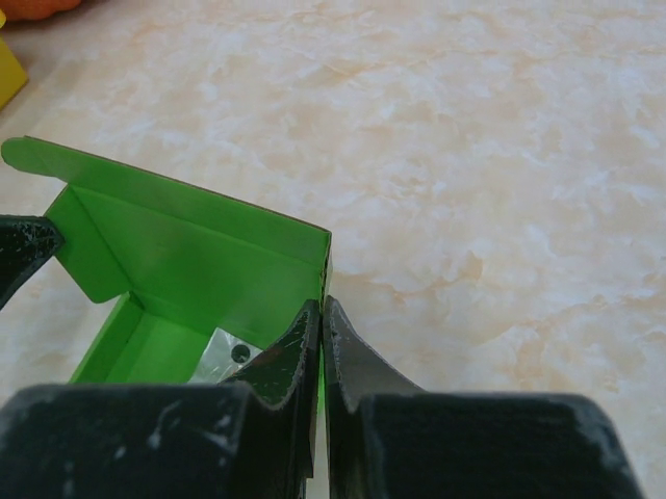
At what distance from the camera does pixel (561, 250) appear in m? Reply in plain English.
Close to 0.265 m.

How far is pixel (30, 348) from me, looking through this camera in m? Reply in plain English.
0.241 m, roughly.

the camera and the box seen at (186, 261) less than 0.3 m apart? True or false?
True

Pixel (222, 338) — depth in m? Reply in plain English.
0.227 m or so.

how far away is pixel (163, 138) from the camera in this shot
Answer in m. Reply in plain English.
Somewhere near 0.319 m.

